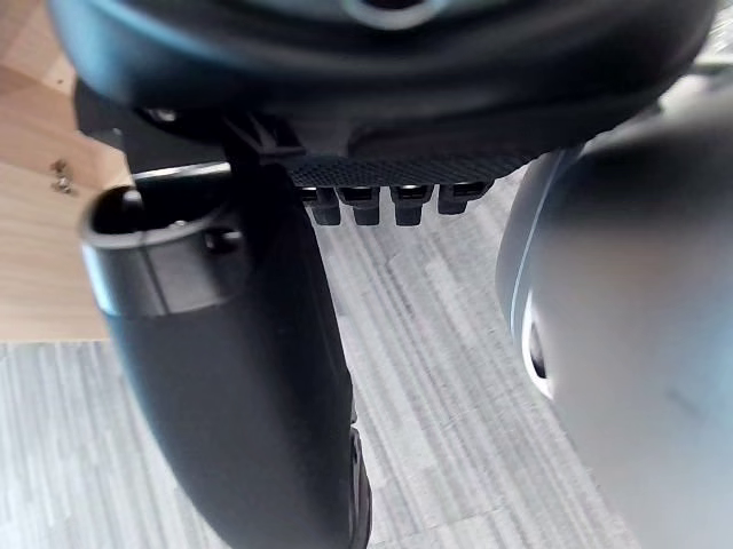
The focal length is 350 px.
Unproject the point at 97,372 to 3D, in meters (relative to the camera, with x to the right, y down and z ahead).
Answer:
(-0.830, 0.282, 1.038)

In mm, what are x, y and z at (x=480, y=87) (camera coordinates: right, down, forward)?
(14, -24, 44)

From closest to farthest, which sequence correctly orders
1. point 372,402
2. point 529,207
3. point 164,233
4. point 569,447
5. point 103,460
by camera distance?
point 164,233
point 529,207
point 569,447
point 372,402
point 103,460

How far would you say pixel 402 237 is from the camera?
0.674 metres

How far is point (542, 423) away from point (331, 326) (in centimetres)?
59.6

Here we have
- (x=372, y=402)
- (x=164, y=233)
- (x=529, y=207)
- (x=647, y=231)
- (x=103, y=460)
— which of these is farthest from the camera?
(x=103, y=460)

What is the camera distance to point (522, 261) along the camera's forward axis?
9.7cm

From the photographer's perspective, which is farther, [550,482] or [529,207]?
[550,482]

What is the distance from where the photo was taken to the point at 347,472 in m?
0.076

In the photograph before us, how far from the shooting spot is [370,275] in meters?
0.695

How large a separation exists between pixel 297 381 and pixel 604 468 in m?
0.076

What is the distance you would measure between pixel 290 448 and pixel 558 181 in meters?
0.086

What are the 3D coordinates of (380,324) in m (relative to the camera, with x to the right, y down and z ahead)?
(0.014, 0.089, 0.677)

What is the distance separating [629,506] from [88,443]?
1395 millimetres

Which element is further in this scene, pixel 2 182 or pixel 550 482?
pixel 2 182

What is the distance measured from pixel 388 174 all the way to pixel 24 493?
183.3 centimetres

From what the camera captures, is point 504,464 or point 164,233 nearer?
point 164,233

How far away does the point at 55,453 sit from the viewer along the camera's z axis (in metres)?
1.104

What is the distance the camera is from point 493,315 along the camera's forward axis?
595mm

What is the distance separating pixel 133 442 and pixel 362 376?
28.94 inches

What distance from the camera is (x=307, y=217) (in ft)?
0.215

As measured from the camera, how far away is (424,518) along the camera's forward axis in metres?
0.611

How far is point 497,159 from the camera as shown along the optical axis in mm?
65
